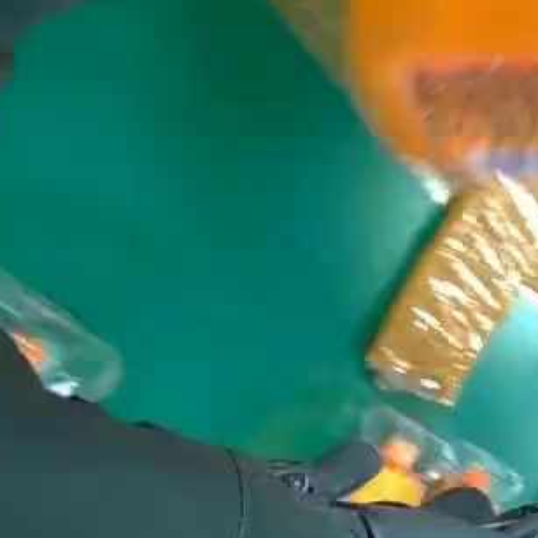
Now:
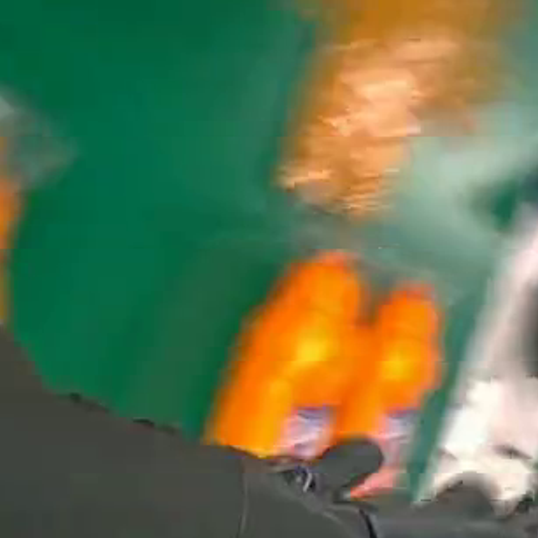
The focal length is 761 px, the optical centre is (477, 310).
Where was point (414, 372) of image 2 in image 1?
out of view
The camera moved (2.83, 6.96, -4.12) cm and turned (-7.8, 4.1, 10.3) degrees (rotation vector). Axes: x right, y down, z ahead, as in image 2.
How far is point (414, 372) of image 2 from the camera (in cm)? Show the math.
Match in image 1: out of view, so can't triangulate
Estimated depth ~ 59.5 cm
